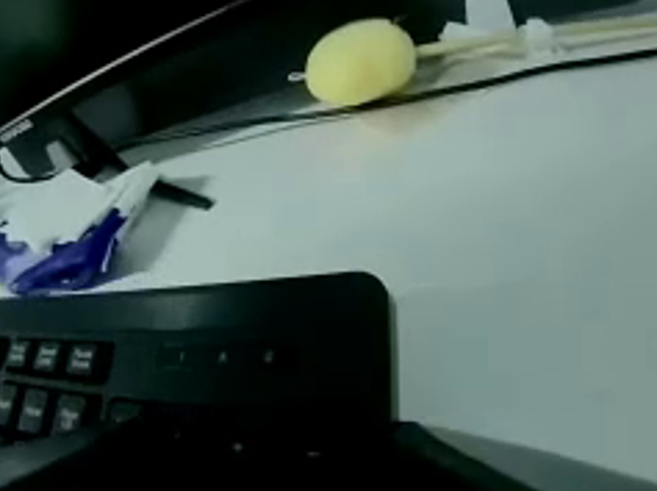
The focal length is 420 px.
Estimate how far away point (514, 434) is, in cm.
11.8
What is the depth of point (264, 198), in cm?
29.2
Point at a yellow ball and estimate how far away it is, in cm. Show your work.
Pixel: (361, 62)
Opposite edges: (309, 62), (414, 62)
Size in the image = 414 - 309 = 105 px
True size ~ 8.2 cm
Distance = focal length * true size / size in the image = 420 * 8.2 / 105 = 32.8 cm
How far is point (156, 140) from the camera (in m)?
0.480
